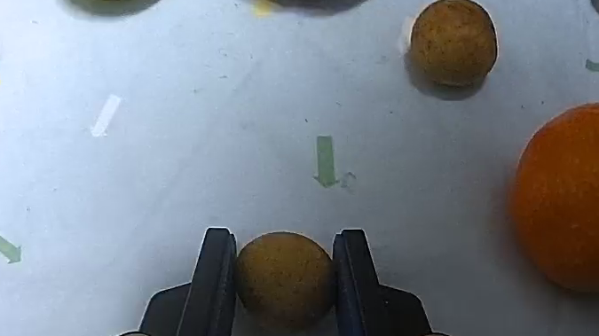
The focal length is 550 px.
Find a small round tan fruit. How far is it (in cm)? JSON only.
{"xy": [282, 271], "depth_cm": 10.7}
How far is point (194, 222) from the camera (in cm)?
13.8
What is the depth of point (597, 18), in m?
0.166
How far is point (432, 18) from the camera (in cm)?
14.5
